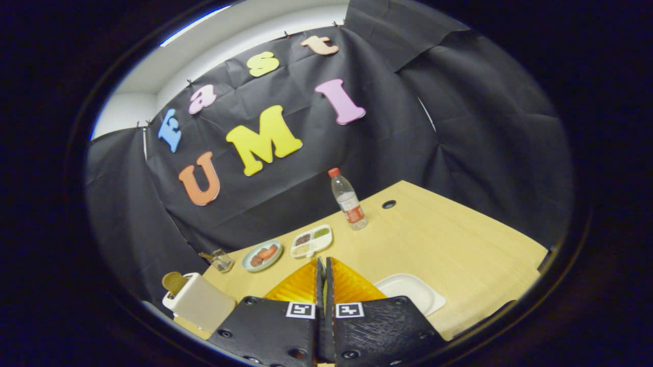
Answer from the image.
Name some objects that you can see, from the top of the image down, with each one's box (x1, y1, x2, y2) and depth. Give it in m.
pink letter I: [315, 79, 366, 125], 0.759 m
yellow letter M: [226, 105, 303, 176], 0.766 m
orange letter U: [179, 151, 220, 206], 0.768 m
clear plastic bottle: [328, 168, 368, 230], 0.485 m
white divided tray: [290, 225, 333, 258], 0.511 m
clear glass cup: [209, 249, 234, 273], 0.544 m

